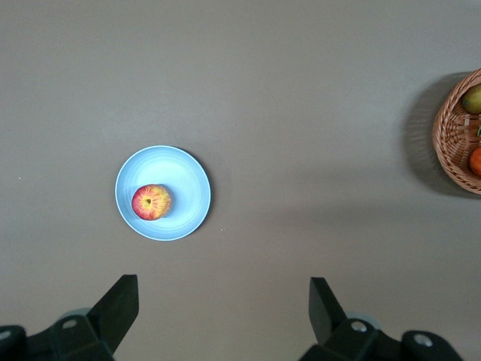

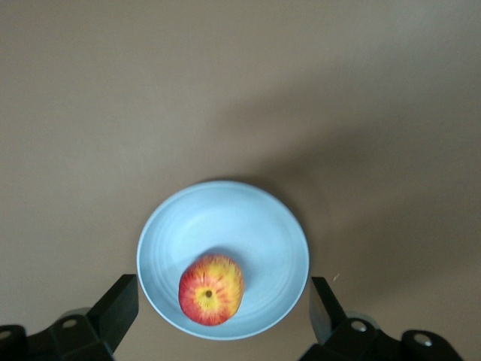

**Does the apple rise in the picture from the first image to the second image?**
no

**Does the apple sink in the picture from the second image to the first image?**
no

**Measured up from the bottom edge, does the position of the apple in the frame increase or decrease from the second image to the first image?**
increase

